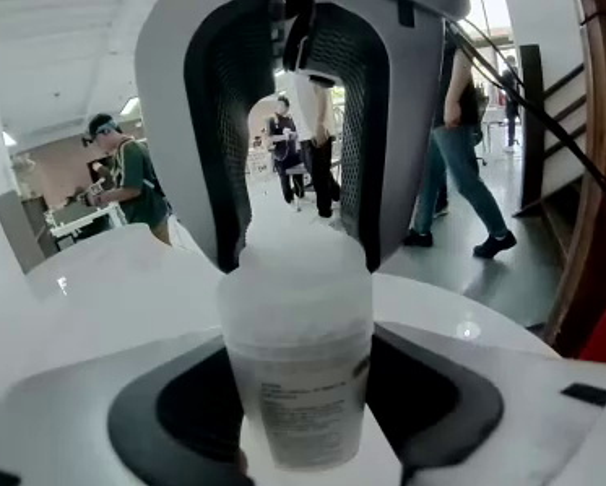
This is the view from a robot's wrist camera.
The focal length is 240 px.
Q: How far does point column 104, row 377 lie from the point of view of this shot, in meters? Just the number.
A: 0.20
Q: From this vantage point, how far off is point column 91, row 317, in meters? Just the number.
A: 0.30
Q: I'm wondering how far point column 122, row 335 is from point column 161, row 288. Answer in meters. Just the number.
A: 0.10
